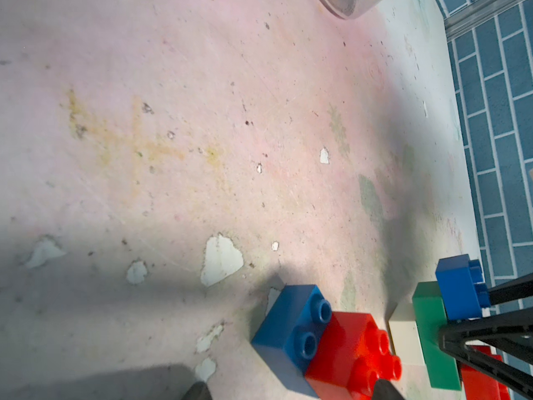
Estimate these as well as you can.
find the forward offset of the green brick @ 428,302 from the fingertips along the approach axis
=> 3 inches
what depth is the blue brick @ 287,337 at
=> 4 inches
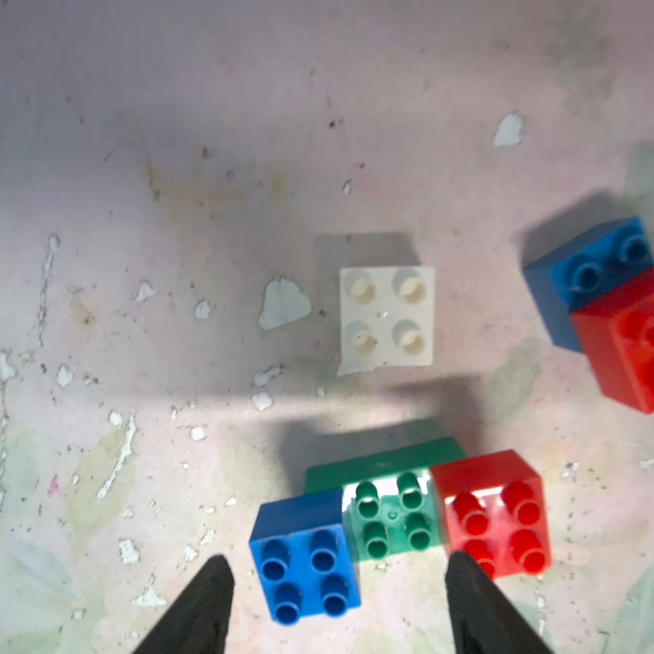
what depth is the blue brick @ 301,550 at
=> 5 inches
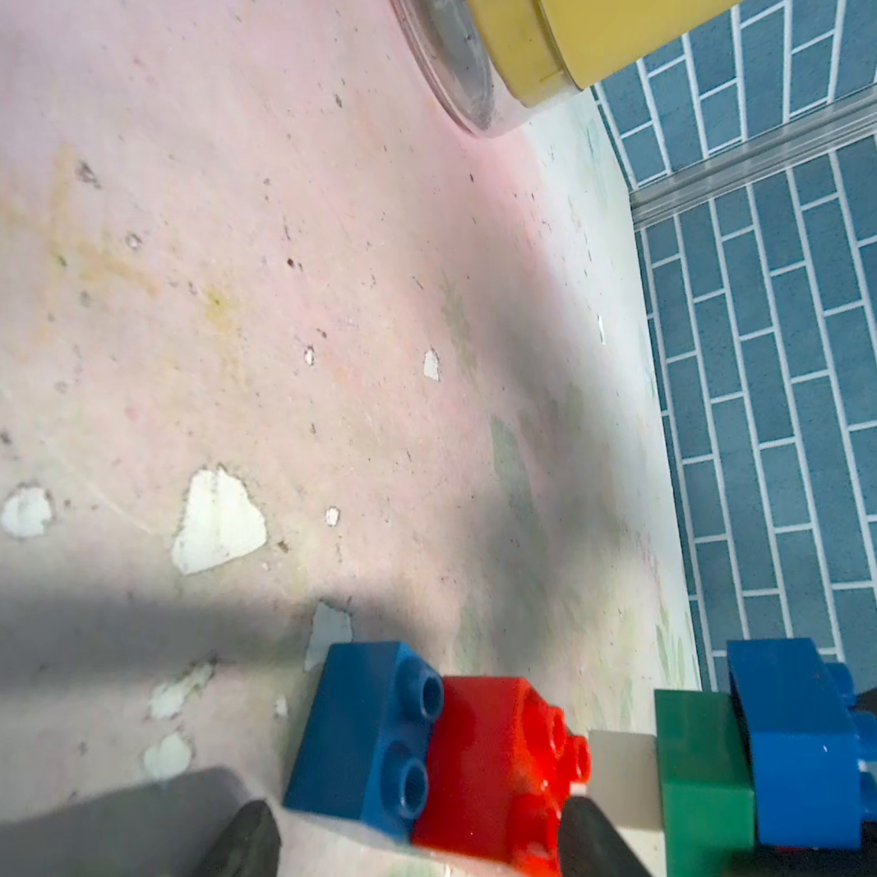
what depth is the green brick @ 704,773 at
=> 5 inches
